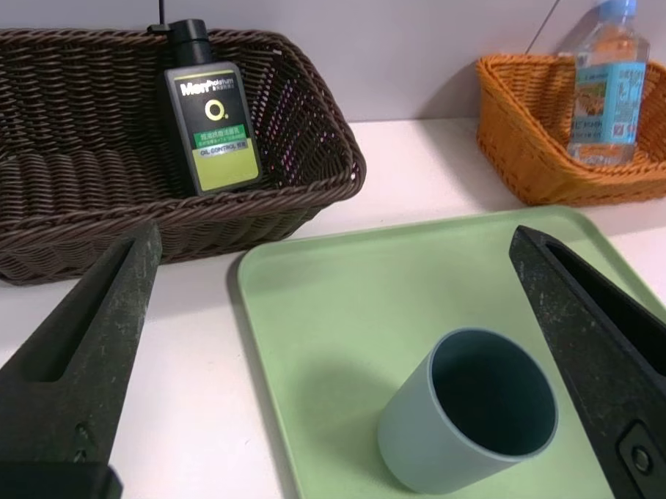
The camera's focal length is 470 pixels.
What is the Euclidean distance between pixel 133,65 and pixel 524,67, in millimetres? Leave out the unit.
423
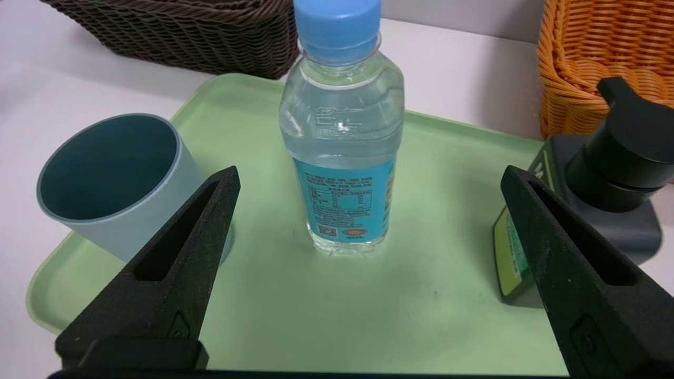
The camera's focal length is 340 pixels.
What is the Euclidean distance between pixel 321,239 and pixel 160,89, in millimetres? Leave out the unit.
272
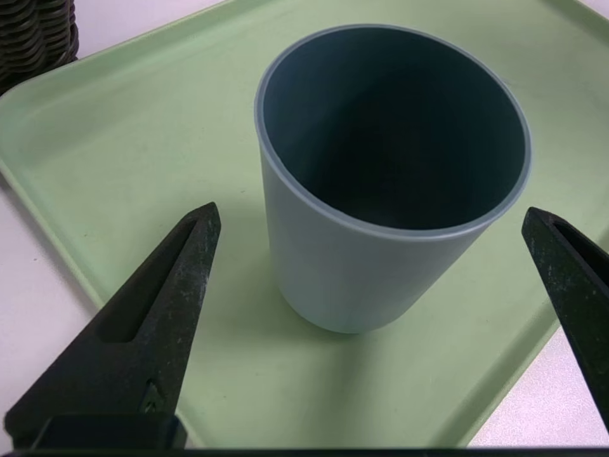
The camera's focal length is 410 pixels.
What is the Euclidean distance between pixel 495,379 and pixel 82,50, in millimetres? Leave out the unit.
289
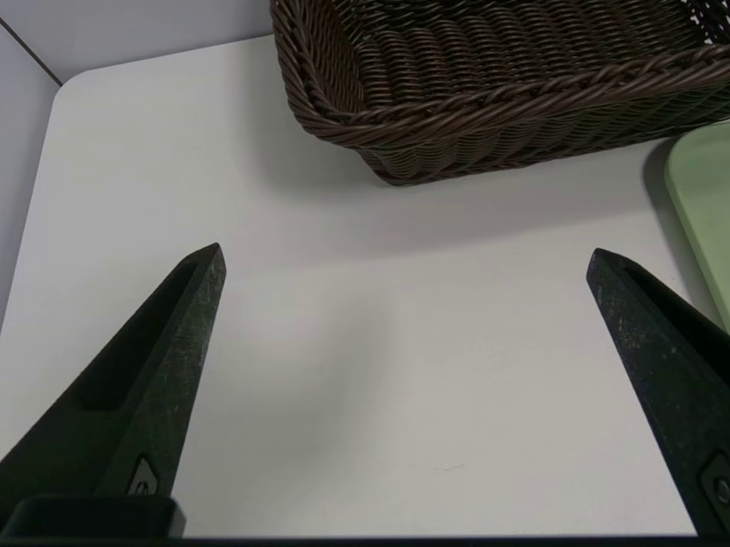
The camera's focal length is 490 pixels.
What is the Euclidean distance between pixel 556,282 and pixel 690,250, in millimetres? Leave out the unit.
79
